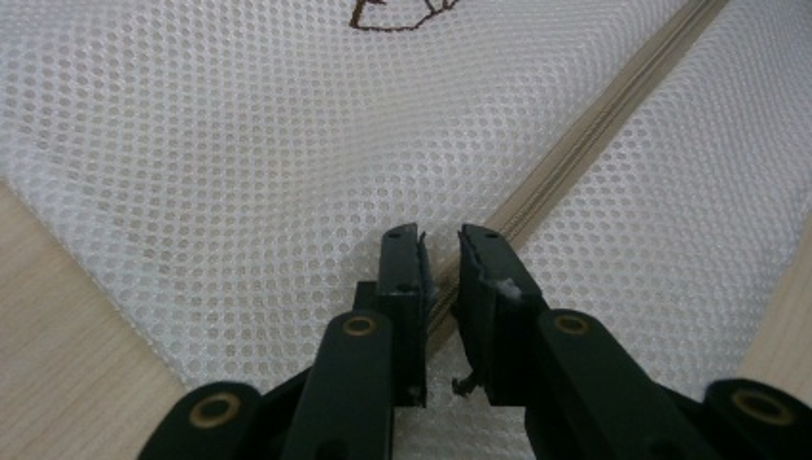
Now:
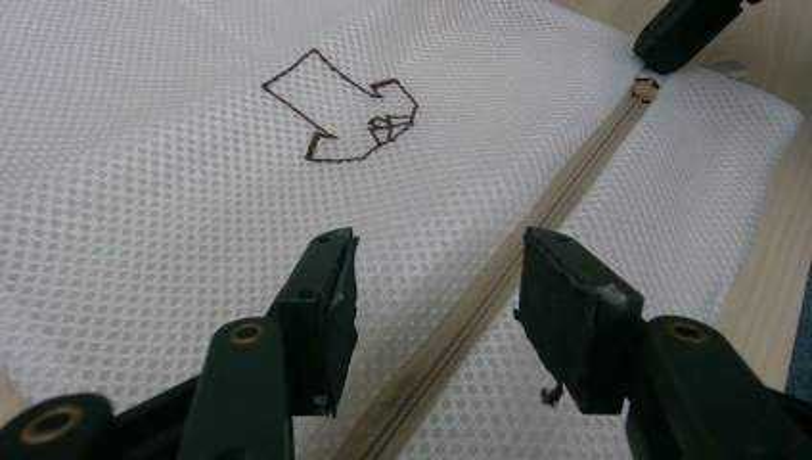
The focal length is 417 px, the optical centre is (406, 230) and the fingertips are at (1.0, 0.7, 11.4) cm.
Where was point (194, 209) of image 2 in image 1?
[230, 75]
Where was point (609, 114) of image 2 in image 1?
out of view
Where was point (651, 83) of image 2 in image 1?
out of view
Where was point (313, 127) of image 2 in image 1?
out of view
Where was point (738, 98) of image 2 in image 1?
out of view
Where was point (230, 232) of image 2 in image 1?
[271, 102]
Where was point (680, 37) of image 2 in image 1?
out of view
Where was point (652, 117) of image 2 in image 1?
out of view
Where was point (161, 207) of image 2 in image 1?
[194, 71]
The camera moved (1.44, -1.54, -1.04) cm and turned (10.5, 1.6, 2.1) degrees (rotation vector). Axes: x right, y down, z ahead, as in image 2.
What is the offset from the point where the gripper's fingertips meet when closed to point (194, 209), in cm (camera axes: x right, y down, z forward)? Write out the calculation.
In image 1: (230, 75)
Lens distortion: small
Corrected for the turn = (230, 75) rotated by (-10.5, -1.6, -2.1) degrees = (221, 162)
Disparity in y = 162 - 209 = -47 px
Pixels from centre = 162 - 230 = -68 px
Depth = (focal length · move down - pixels from centre · move ahead) / disparity = (417 · (-1.54) - (-68) · (-1.04)) / (-47) = (-642.18 - 70.72) / (-47) = -712.9 / (-47) = 15.2 cm
Right of the camera = (x - centre x) · depth / focal length = (194 - 406) · 15.2 / 417 = -7.7 cm
Down from the camera = (y - centre y) · depth / focal length = (209 - 230) · 15.2 / 417 = -0.8 cm
From the fingertips = (right, down, depth) - fingertips = (-7.7, -0.8, 15.2) - (1.0, 0.7, 11.4) = (-8.7, -1.5, 3.8) cm
Between the fingers? no
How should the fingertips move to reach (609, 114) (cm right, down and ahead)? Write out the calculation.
In image 1: out of view, so can't triangulate
Depth ≈ 19.9 cm
Right of the camera = (x - centre x) · depth / focal length = (609 - 406) · 19.9 / 417 = 9.7 cm
Down from the camera = (y - centre y) · depth / focal length = (114 - 230) · 19.9 / 417 = -5.5 cm
From the fingertips = (right, down, depth) - fingertips = (9.7, -5.5, 19.9) - (1.0, 0.7, 11.4) = (8.7, -6.2, 8.5) cm
Between the fingers? no
